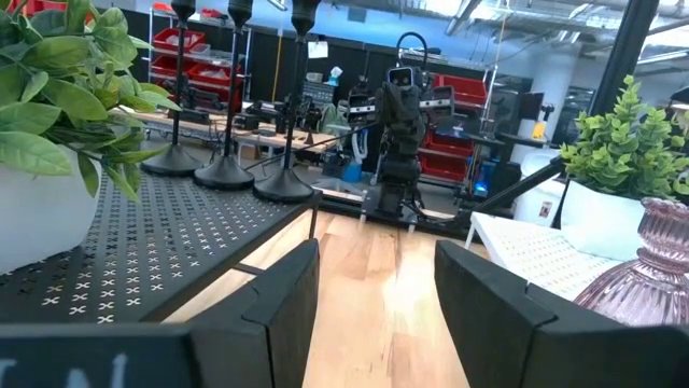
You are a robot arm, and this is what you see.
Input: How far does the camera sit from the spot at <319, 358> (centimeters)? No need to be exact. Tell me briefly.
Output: From the viewpoint of this photo, the spot at <319, 358> is 36 cm away.
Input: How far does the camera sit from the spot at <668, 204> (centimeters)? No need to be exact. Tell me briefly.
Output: From the viewpoint of this photo, the spot at <668, 204> is 20 cm away.
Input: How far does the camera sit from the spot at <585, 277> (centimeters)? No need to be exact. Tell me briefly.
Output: From the viewpoint of this photo, the spot at <585, 277> is 31 cm away.
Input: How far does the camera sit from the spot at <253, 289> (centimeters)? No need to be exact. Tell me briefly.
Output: From the viewpoint of this photo, the spot at <253, 289> is 7 cm away.
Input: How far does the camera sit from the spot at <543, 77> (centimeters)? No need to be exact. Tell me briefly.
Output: From the viewpoint of this photo, the spot at <543, 77> is 439 cm away.
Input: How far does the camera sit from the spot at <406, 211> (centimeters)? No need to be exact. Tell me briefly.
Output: From the viewpoint of this photo, the spot at <406, 211> is 80 cm away.
